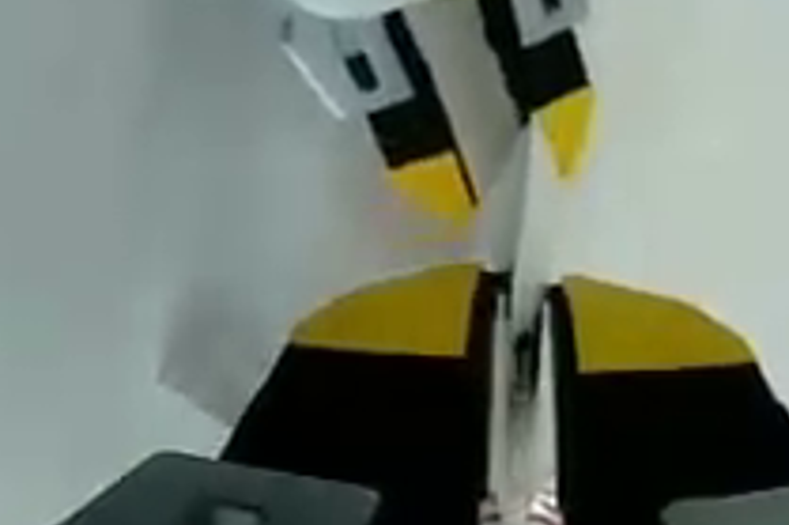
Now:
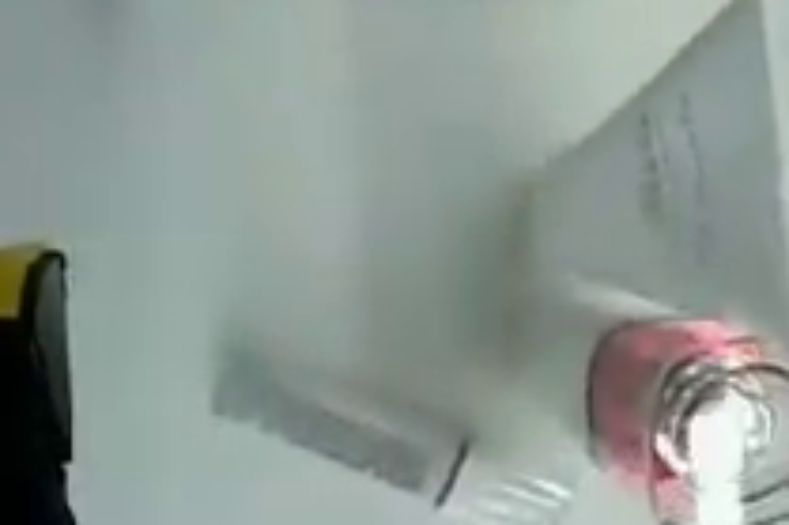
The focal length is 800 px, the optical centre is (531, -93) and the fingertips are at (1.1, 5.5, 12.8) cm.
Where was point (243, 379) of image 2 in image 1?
[191, 354]
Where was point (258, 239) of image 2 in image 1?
[225, 224]
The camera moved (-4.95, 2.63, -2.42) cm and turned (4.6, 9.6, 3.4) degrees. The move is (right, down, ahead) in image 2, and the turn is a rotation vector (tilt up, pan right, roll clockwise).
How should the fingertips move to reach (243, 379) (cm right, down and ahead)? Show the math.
Same point in image 1: (191, 354)
Lens distortion: too large to triangulate
Depth by eye: about 21.8 cm
Right of the camera: about -9.5 cm
Down from the camera: about 15.6 cm
Offset = (right, down, depth) - fingertips = (-9.5, 15.6, 21.8) - (1.1, 5.5, 12.8) = (-10.6, 10.1, 9.0) cm
Between the fingers? no
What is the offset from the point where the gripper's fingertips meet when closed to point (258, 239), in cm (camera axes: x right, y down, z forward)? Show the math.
Same point in image 1: (225, 224)
Lens distortion: noticeable, but triangulation still works here
With the camera's turn undone = (225, 224) rotated by (-4.6, -9.6, -3.4) degrees = (68, 356)
Shift in x = 68 - 258 = -190 px
Pixels from centre = 68 - 531 = -463 px
Depth = (focal length * move right - pixels from centre * move ahead) / shift = (800 * (-4.95) - (-463) * (-2.42)) / (-190) = (-3960 - 1120.46) / (-190) = -5080.46 / (-190) = 26.7 cm
Right of the camera: about -10.1 cm
Down from the camera: about 12.4 cm
Offset = (right, down, depth) - fingertips = (-10.1, 12.4, 26.7) - (1.1, 5.5, 12.8) = (-11.2, 6.9, 13.9) cm
Between the fingers? no
